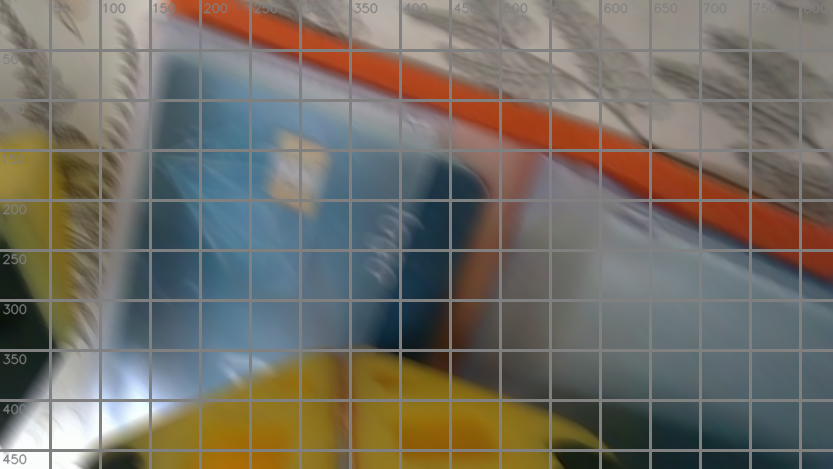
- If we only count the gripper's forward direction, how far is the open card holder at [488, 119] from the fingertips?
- around 8 millimeters
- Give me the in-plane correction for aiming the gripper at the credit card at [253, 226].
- 15 millimeters to the left, 16 millimeters up
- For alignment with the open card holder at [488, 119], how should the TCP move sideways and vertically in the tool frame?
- 20 millimeters to the right, 40 millimeters up
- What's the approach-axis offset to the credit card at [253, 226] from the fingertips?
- around 19 millimeters
